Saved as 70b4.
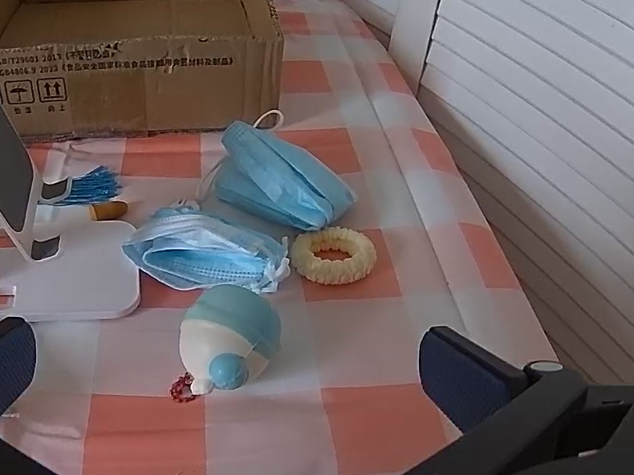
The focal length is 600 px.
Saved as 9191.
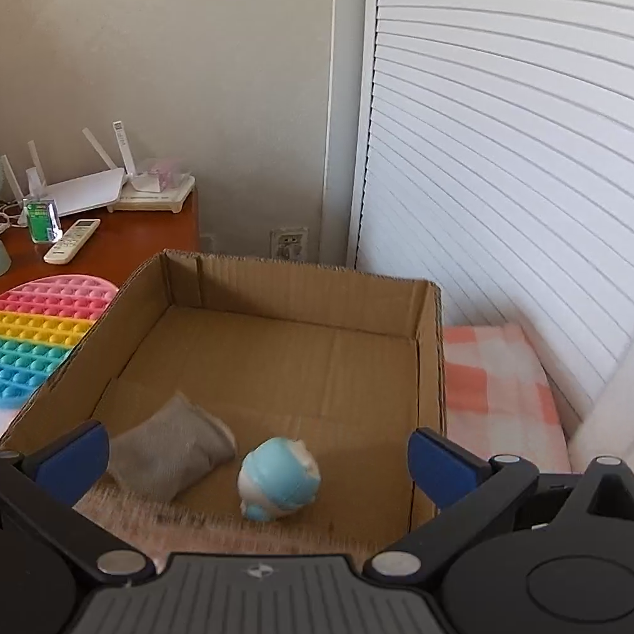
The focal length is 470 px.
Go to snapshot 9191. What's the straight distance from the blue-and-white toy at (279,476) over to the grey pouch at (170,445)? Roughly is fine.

around 8 cm

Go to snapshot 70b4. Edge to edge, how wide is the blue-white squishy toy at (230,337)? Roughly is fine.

around 5 cm

